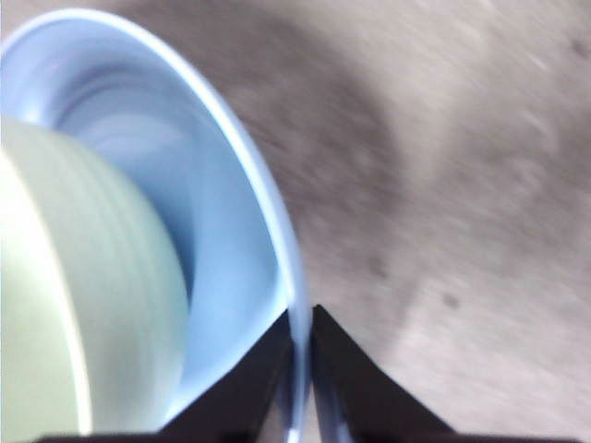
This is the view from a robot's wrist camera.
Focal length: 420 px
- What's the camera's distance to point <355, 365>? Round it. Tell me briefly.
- In camera coordinates, point <355, 365> has a depth of 9cm.
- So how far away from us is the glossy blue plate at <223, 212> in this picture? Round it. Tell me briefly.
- From where the picture was taken, the glossy blue plate at <223, 212> is about 13cm away.
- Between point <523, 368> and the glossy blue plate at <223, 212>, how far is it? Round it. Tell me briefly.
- The real-world distance between the glossy blue plate at <223, 212> and point <523, 368> is approximately 10cm.
